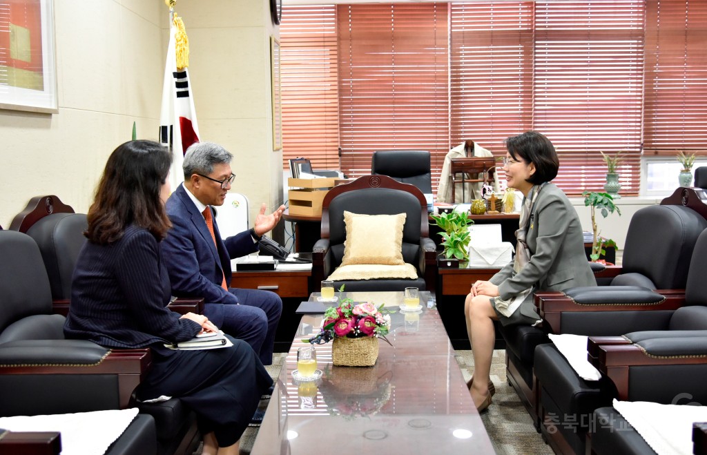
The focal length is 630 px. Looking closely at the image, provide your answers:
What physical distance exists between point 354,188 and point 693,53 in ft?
18.5

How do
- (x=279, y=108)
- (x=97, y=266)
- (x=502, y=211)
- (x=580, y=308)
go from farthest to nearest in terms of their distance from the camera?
1. (x=279, y=108)
2. (x=502, y=211)
3. (x=580, y=308)
4. (x=97, y=266)

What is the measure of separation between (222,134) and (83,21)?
1.90 metres

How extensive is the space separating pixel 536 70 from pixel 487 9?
0.97 m

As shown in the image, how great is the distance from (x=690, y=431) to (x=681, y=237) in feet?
4.10

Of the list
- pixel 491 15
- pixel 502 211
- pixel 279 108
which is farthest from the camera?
pixel 491 15

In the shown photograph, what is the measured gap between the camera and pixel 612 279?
11.0ft

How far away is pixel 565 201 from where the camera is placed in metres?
2.97

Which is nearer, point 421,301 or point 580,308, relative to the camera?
point 580,308

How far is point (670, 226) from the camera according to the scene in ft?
9.22

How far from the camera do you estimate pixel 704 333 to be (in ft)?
6.91

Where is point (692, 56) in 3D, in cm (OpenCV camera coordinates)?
(417, -211, 779)

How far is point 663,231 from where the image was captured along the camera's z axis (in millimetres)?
2859

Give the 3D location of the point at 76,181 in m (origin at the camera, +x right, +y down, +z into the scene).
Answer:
(-1.47, -0.25, 3.35)

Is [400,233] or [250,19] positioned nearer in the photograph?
[400,233]

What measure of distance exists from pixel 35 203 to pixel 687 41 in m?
7.74

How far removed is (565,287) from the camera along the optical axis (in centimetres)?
297

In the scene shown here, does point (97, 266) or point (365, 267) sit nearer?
point (97, 266)

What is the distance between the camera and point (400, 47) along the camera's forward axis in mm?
7777

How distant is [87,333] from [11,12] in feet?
5.03

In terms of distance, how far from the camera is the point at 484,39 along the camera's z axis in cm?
776

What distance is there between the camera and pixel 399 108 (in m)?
7.88

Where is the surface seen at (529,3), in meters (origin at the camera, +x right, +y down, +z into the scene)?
(2.15, -2.75, 7.75)
